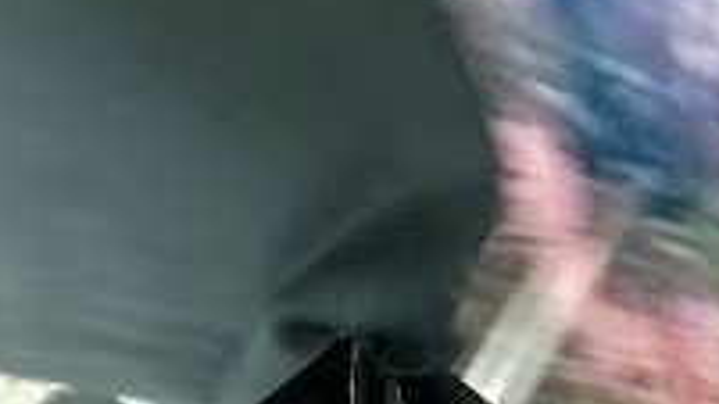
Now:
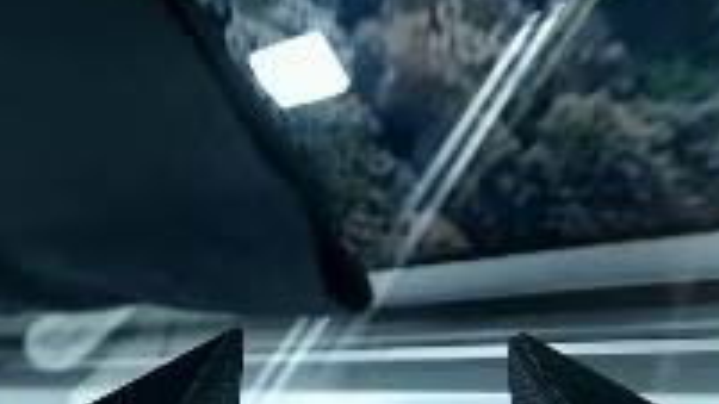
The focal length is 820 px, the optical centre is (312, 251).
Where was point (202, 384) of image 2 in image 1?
on the gripper
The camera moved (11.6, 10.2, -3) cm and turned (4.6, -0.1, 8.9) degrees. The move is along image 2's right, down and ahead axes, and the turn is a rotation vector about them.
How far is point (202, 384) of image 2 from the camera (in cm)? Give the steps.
Match in image 1: it moves with the camera, so can't triangulate
Depth by eye ~ 14.7 cm
